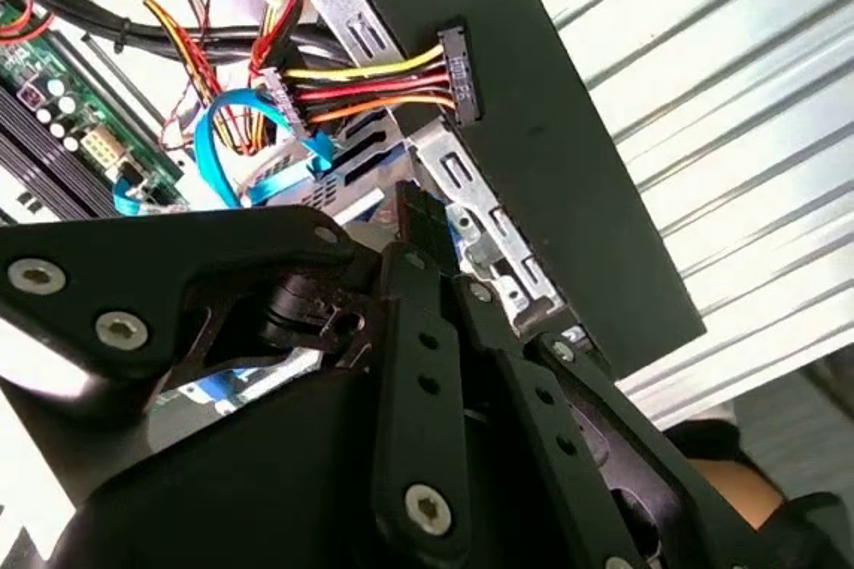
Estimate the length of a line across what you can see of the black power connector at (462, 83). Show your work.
Physical size: about 2.3 cm
Opposite edges: (450, 27), (471, 123)
Size in the image = sqrt((471 - 450)^2 + (123 - 27)^2) = 98 px
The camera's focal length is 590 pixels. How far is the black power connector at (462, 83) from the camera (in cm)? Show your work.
Depth = focal length * physical size / size in the image = 590 * 2.3 / 98 = 13.8 cm
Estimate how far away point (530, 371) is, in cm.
10.1
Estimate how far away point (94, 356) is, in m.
0.066
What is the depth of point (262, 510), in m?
0.064
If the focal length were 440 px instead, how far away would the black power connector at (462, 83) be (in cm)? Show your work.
Depth = focal length * physical size / size in the image = 440 * 2.3 / 98 = 10.3 cm
